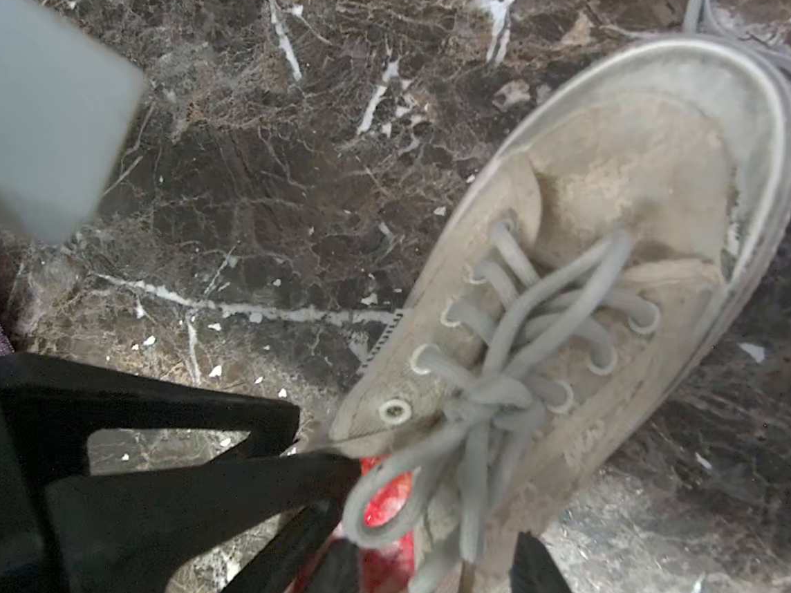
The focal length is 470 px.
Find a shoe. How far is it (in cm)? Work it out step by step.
Location: (599, 258)
Edges: (423, 268), (629, 435)
Size in the image = √((629 − 423)² + (435 − 268)²) = 265 px
Actual size ≈ 7.7 cm
Distance from the camera = focal length × actual size ÷ size in the image = 470 × 7.7 ÷ 265 = 13.7 cm
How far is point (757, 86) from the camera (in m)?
0.130
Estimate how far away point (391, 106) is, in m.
0.235
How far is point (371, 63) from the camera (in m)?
0.244
